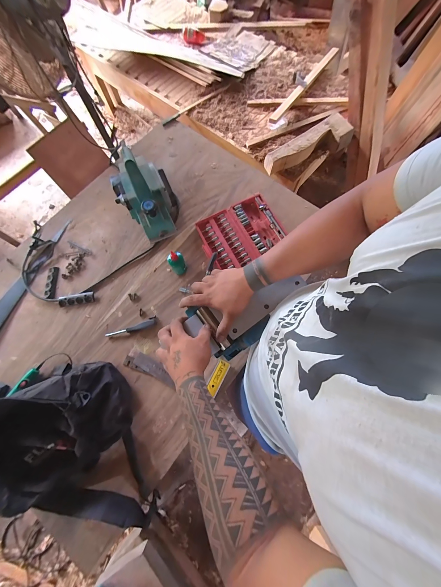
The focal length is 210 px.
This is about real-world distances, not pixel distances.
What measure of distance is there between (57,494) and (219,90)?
6.664 feet

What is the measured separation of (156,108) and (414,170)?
184.2 centimetres

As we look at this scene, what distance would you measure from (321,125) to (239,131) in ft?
1.496

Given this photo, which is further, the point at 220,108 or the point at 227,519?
the point at 220,108

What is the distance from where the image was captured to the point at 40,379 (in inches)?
23.38

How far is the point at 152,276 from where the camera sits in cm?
68.9

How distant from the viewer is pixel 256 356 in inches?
16.49

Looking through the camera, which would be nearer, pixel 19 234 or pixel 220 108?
pixel 220 108

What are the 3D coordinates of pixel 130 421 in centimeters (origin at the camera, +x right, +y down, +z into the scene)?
(-22.9, 32.9, 54.7)

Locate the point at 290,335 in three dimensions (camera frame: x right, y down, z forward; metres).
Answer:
(0.097, 0.058, 0.298)

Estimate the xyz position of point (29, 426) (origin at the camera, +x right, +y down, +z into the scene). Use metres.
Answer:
(-0.467, 0.326, 0.523)

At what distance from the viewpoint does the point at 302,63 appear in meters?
1.527

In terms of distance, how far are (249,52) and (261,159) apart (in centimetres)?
99.7

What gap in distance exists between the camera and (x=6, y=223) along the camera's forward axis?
1.631 metres

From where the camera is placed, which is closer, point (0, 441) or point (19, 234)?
point (0, 441)

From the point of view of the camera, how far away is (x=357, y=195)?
342 millimetres

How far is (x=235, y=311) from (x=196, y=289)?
0.110 m

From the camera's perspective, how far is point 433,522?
0.102m

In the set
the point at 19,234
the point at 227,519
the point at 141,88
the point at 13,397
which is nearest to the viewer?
the point at 227,519

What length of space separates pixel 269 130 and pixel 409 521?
1610mm

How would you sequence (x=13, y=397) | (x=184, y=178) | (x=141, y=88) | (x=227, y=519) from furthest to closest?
(x=141, y=88), (x=184, y=178), (x=13, y=397), (x=227, y=519)

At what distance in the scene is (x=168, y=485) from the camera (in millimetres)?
1081

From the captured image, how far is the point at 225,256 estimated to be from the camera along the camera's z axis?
687mm
